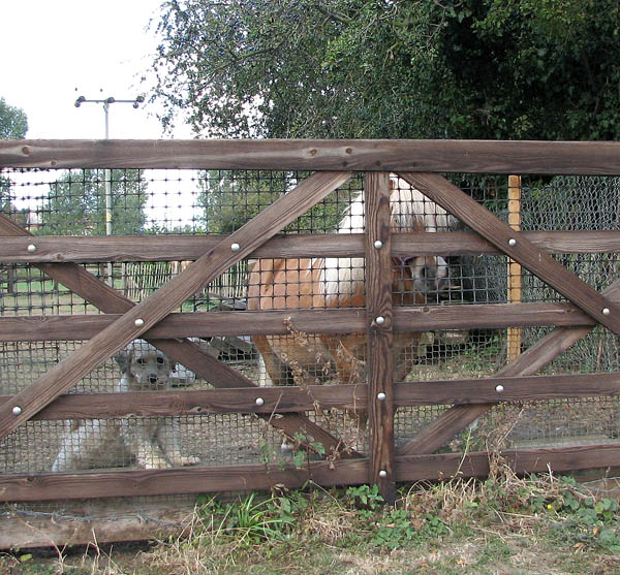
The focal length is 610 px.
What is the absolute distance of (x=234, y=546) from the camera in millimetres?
3119

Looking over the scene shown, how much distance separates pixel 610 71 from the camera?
759 centimetres

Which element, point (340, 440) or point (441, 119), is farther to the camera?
point (441, 119)

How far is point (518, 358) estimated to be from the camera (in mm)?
3602

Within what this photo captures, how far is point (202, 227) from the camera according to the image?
3.71 m

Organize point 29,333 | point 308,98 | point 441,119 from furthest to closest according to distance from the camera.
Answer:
point 308,98
point 441,119
point 29,333

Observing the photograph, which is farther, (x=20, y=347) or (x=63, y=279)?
(x=20, y=347)

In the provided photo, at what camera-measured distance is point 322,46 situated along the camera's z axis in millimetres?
10656

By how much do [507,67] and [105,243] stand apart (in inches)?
274

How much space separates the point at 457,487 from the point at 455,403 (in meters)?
0.49

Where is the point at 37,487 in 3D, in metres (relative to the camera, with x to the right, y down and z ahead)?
(-1.43, 1.05, 3.21)

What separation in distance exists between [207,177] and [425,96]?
6444 millimetres

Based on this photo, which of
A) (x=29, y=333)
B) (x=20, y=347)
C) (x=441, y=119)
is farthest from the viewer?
(x=441, y=119)

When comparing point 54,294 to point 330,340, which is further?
point 330,340

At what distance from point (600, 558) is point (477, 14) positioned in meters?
7.06

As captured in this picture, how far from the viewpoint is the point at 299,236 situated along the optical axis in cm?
336

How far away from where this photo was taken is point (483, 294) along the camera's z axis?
6078mm

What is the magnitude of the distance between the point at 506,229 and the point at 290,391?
151 centimetres

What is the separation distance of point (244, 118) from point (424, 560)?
10.2 meters

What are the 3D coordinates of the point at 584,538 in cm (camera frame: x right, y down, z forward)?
(142, 130, 315)

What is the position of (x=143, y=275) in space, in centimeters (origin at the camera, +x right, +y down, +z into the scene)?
(-101, -7, 367)

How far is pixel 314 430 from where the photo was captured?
3436mm

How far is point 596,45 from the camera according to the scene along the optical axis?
293 inches
